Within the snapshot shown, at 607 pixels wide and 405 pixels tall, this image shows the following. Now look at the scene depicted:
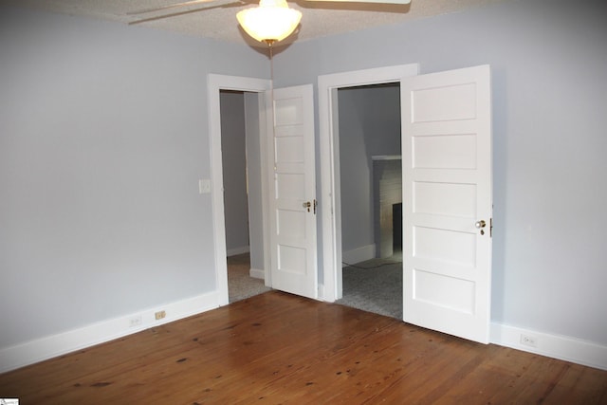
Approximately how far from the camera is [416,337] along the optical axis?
12.8 ft

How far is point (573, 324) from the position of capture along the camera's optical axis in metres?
3.40

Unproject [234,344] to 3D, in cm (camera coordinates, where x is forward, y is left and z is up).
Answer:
(386, 52, -108)

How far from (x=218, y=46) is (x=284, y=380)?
117 inches

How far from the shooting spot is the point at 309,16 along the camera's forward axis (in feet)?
12.7

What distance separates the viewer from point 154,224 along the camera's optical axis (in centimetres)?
423

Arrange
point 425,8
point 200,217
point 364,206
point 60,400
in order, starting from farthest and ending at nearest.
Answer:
point 364,206
point 200,217
point 425,8
point 60,400

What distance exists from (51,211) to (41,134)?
0.55 m

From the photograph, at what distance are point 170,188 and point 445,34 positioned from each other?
2535 mm

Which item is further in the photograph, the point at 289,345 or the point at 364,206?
the point at 364,206

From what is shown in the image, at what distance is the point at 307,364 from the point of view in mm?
3463

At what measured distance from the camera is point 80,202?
3766mm

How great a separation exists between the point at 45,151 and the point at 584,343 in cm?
389

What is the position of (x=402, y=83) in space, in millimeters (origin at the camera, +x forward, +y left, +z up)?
(3986, -777, 929)

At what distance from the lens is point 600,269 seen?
10.7 feet

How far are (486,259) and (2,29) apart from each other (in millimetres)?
3621

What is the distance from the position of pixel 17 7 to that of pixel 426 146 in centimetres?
302

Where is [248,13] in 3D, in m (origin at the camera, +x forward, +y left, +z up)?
(2.19, 0.24, 0.81)

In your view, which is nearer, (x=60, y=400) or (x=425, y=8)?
(x=60, y=400)

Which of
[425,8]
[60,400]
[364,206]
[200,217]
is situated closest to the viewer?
[60,400]

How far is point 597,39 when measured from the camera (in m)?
3.15

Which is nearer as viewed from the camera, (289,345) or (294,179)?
(289,345)

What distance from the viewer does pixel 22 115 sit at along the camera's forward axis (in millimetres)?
3457
